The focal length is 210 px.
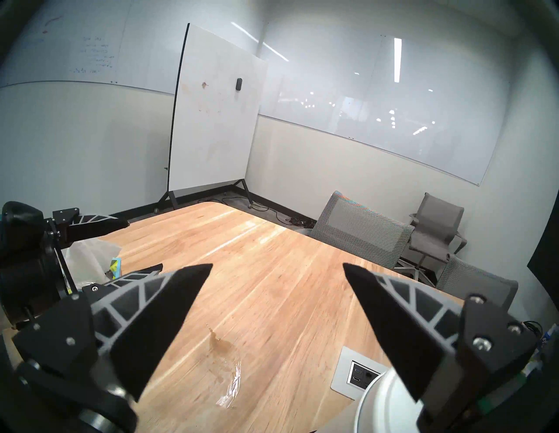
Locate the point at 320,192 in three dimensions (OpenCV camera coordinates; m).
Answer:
(0.559, -0.238, 2.716)

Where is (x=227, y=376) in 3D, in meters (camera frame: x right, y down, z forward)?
(-0.092, 0.309, 0.357)

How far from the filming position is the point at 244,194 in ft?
10.87

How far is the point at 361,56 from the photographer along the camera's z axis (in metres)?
2.14

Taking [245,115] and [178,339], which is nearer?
[178,339]

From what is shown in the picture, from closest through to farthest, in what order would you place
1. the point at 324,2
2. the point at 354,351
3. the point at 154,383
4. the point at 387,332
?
the point at 387,332
the point at 154,383
the point at 354,351
the point at 324,2

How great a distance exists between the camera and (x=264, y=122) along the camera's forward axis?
2.85 meters

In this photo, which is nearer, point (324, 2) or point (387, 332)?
point (387, 332)

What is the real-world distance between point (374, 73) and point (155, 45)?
7.166 feet

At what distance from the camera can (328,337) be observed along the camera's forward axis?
0.49 m

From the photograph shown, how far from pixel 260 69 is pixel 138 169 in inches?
68.05

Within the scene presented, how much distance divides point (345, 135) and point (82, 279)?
2.61 metres

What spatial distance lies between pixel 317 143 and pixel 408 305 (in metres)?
2.71

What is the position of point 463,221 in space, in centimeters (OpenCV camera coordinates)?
(200.5, 11.2, 200.4)

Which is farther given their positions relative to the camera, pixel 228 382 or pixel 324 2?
pixel 324 2

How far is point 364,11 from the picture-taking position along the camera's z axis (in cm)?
198.0

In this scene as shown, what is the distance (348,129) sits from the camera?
7.855ft

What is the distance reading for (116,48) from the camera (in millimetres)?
1261

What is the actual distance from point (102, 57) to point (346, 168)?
2.55 meters

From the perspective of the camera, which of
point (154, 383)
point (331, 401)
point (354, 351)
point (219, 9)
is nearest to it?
point (154, 383)

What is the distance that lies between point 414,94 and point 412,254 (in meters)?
1.72

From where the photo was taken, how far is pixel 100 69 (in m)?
1.24

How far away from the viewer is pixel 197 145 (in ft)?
6.80
